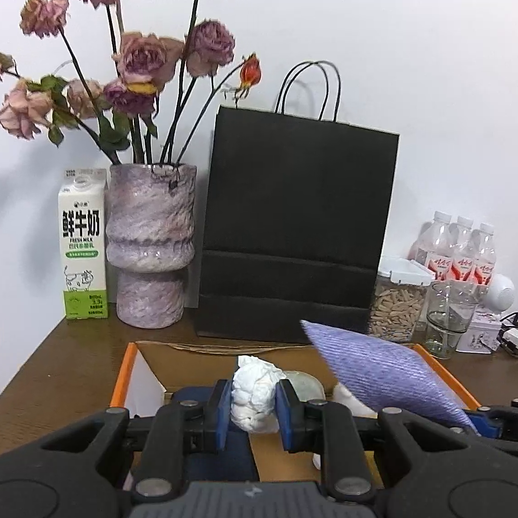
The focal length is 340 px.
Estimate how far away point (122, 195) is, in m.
0.411
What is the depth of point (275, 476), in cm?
27.2
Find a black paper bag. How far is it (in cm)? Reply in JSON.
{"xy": [294, 227], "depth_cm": 45.5}
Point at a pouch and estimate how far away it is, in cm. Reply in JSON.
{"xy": [385, 378], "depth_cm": 16.7}
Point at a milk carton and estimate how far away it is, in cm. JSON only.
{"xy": [84, 243], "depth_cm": 45.7}
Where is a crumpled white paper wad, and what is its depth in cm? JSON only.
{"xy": [255, 396], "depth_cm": 13.6}
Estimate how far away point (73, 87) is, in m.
0.352
